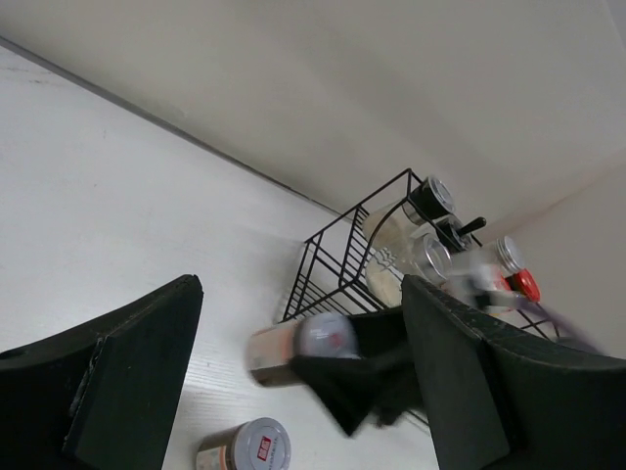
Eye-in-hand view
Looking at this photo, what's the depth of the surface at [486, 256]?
58.3 cm or so.
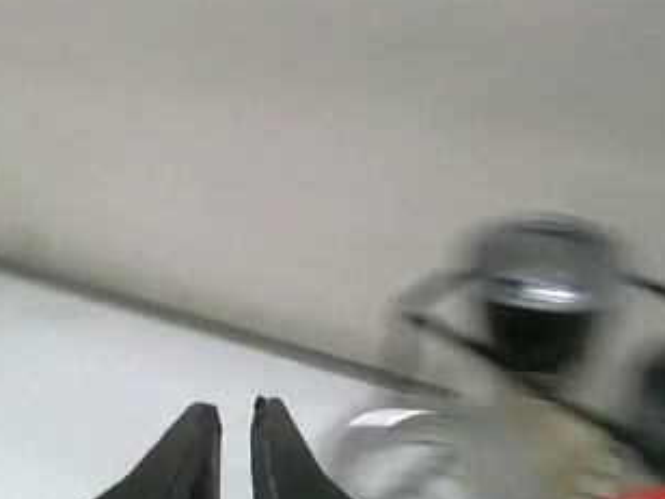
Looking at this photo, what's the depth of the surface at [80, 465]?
61.9 cm or so.
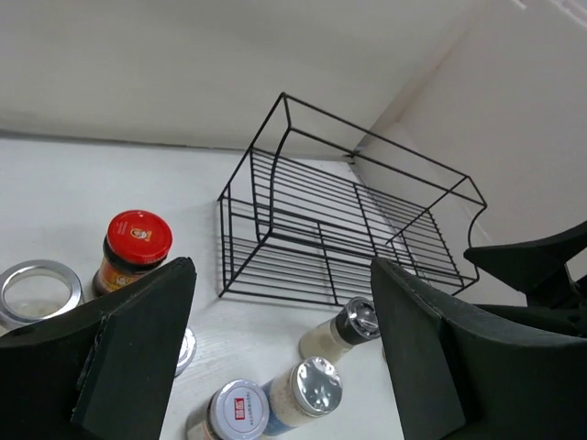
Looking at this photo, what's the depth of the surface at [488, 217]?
82.6 cm or so.
